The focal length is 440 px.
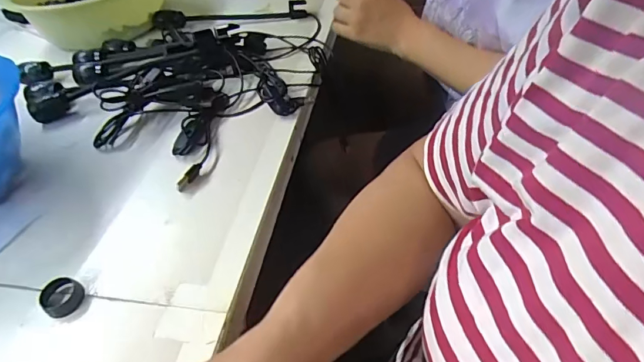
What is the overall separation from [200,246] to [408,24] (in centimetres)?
35.2

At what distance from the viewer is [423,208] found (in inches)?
13.06

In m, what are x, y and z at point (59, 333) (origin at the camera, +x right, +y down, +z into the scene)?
(-0.188, 0.109, 0.313)

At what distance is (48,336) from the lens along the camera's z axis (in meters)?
0.312

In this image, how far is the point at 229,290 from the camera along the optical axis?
324 mm

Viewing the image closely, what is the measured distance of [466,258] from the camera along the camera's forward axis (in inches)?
9.43

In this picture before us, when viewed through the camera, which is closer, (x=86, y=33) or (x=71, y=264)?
(x=71, y=264)

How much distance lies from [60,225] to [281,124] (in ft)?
0.751

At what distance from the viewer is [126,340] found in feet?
1.002

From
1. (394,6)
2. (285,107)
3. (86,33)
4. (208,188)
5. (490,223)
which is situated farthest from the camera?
(86,33)

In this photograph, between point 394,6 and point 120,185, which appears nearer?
point 120,185

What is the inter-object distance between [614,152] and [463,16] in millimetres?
349

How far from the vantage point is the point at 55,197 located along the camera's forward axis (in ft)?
1.386

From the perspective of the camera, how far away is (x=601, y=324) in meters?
0.167

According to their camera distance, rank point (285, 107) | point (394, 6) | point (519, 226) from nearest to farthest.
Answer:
point (519, 226) < point (285, 107) < point (394, 6)

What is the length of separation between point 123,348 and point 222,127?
0.241 meters

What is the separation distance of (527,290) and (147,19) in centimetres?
62.5

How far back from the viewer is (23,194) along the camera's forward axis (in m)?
0.427

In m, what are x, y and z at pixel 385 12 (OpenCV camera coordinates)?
(0.074, -0.197, 0.514)

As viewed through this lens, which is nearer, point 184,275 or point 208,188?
point 184,275

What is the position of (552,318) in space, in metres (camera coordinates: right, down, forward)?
(0.096, 0.057, 0.183)

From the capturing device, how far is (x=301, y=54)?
55.5 centimetres

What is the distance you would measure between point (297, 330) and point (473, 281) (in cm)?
9.5
